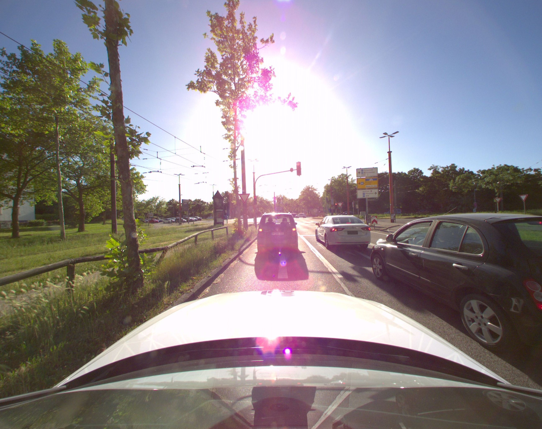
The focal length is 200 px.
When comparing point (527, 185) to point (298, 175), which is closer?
point (298, 175)

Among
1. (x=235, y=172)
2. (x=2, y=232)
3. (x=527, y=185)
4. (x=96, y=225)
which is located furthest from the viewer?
(x=527, y=185)

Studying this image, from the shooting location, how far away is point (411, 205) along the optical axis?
208 feet

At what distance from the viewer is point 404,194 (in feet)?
199

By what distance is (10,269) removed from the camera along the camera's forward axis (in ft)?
19.3

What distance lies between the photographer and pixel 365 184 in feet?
72.6

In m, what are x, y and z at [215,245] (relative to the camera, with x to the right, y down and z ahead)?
(-2.25, 1.18, 7.63)

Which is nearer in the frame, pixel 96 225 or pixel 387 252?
pixel 387 252

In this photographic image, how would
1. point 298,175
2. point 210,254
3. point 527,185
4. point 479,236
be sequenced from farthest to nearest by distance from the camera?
point 527,185, point 298,175, point 210,254, point 479,236

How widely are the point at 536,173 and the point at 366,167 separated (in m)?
61.5

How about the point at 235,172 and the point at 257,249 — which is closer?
the point at 257,249

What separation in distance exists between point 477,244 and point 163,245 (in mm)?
5568

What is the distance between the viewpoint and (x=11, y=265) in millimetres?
6387

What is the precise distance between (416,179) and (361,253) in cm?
7002

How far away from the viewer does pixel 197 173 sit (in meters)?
22.7

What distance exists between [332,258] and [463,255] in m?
4.71

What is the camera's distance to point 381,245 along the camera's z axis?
4583 millimetres

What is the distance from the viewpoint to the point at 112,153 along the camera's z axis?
371cm

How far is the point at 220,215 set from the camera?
99.7 ft

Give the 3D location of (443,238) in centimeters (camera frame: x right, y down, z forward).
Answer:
(271, 40, 326)

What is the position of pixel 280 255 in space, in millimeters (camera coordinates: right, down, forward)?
(198, 1541, 7560)

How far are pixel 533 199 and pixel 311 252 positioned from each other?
252ft

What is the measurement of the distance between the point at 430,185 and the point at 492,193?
14065mm
